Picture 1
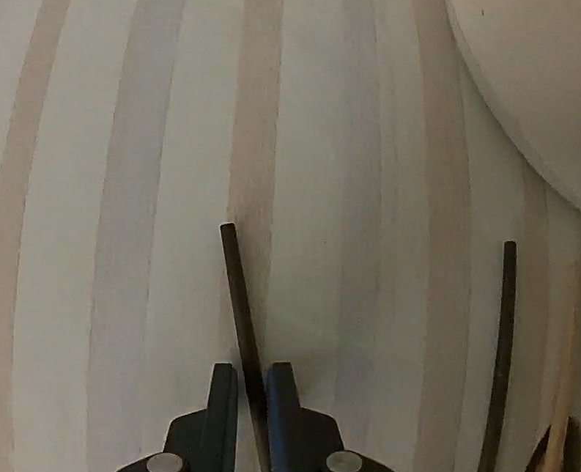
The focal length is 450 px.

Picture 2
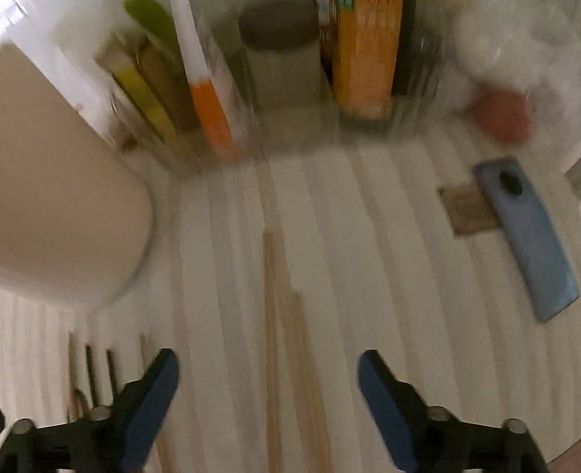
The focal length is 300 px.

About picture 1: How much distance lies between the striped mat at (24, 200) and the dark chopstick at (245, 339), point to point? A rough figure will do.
74 millimetres
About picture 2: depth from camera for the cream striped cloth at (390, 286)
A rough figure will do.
Its depth is about 207 millimetres.
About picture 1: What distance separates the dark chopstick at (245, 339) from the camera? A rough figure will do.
It's about 112 millimetres away.
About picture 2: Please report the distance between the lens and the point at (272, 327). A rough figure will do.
The depth is 203 millimetres.
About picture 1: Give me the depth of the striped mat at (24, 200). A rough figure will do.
111 millimetres from the camera.
